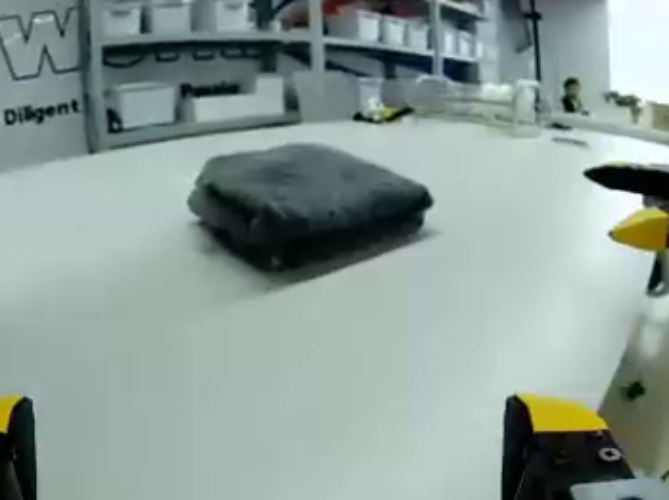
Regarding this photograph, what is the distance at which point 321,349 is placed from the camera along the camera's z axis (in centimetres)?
21.7

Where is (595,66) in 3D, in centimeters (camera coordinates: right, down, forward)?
(387.5, -248.8, 453.0)

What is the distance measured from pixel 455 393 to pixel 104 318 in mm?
214

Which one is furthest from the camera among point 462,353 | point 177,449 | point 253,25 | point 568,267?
point 253,25

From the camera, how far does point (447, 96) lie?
1443 mm

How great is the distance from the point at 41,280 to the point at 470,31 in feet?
18.127

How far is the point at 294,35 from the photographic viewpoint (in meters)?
2.508

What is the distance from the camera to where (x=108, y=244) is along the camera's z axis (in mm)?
353

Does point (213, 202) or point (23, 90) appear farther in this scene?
point (23, 90)

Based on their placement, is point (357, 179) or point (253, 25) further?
point (253, 25)

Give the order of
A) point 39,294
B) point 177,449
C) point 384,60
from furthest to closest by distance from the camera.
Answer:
point 384,60, point 39,294, point 177,449

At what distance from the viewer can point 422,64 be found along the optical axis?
4117 mm

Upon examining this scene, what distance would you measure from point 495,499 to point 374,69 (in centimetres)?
431.4

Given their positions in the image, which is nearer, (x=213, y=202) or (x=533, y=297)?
(x=533, y=297)

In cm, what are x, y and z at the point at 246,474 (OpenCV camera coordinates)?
(-3.1, 8.7, 13.8)

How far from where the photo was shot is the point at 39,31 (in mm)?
1828

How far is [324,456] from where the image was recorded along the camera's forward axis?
14.9 centimetres

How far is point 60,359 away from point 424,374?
20.0cm

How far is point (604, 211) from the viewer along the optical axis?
0.448 meters

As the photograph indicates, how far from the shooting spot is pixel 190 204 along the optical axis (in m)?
0.376

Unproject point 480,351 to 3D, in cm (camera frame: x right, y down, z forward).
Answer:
(8.2, 5.6, 21.2)

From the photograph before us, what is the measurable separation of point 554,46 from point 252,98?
4.977 m

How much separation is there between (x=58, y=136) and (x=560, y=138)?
2.776 m
